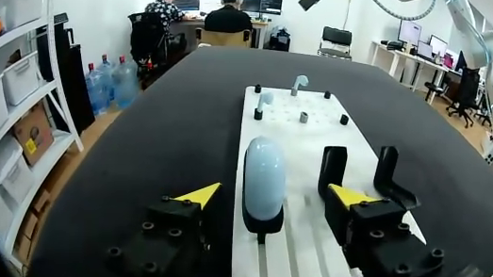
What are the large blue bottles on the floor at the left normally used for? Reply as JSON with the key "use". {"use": "holding drinking water"}
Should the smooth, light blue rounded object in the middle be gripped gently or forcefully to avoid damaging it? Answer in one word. Gently
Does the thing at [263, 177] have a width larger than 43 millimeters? no
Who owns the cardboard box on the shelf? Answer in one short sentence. I can't tell from the photo who owns the box.
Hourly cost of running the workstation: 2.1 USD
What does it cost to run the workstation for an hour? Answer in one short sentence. It costs 2.1 USD per hour to run the workstation.
